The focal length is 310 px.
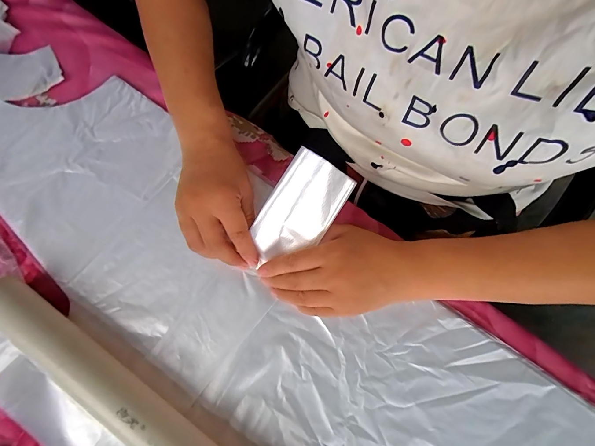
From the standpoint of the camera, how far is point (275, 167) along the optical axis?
0.343 metres

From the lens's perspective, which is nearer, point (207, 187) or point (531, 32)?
point (531, 32)

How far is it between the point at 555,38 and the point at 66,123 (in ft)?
1.457

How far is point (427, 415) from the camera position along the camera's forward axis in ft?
0.910

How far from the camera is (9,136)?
1.135 feet

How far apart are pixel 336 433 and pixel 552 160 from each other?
274 mm

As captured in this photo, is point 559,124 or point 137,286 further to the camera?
point 137,286

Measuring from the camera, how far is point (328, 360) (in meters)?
0.289

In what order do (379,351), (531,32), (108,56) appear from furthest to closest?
(108,56)
(379,351)
(531,32)

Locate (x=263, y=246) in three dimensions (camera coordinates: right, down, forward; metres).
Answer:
(-0.033, 0.023, 0.296)

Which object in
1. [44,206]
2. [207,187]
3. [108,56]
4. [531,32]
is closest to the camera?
[531,32]

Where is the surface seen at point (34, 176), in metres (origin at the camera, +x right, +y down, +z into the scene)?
(-0.285, -0.050, 0.332)

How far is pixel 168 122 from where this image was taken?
349 mm

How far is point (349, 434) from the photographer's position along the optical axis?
0.893 ft

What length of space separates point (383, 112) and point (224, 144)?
0.479 ft

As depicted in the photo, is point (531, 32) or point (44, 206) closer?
point (531, 32)

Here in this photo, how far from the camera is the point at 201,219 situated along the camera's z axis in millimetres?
264

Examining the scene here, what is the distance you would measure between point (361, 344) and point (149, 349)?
0.201 meters

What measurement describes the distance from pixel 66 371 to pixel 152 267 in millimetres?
106

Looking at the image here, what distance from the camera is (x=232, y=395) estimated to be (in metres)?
0.278

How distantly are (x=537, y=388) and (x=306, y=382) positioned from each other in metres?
0.211

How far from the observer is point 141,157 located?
1.117 ft

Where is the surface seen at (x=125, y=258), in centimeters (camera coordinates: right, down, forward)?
(-17.5, 3.6, 31.2)
